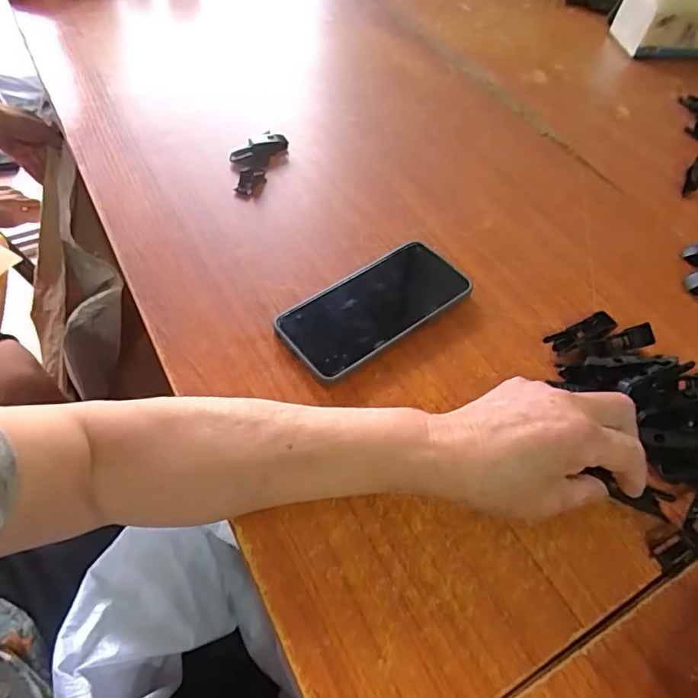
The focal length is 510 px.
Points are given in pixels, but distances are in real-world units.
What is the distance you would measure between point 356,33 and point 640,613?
31.46 inches

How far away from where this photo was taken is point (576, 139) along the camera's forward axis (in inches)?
24.54

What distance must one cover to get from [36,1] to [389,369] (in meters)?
0.841

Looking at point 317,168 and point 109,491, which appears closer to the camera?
point 109,491

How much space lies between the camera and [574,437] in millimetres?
284

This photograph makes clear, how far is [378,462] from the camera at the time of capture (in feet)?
0.987

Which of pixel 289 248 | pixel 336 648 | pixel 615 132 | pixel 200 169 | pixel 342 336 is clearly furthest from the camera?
pixel 615 132

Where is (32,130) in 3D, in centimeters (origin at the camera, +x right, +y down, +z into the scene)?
(-43.8, -30.2, 70.8)

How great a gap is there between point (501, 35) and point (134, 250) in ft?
2.156

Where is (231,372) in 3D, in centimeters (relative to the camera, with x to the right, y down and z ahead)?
(-9.0, 1.8, 39.1)

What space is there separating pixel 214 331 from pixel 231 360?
33mm

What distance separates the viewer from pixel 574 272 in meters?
0.483

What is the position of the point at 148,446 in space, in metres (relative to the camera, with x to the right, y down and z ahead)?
(-0.116, 0.056, 0.296)

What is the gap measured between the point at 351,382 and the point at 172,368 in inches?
5.44

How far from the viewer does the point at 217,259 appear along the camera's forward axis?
462 mm

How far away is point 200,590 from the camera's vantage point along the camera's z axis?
1.427 ft

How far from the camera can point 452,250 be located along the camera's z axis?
495 mm

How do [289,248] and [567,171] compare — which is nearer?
[289,248]

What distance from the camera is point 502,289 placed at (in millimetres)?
461

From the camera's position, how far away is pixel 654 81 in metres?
0.731

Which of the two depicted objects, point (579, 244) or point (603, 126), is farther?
point (603, 126)

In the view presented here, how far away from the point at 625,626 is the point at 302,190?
462 mm

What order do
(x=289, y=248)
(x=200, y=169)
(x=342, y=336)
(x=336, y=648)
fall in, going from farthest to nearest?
1. (x=200, y=169)
2. (x=289, y=248)
3. (x=342, y=336)
4. (x=336, y=648)
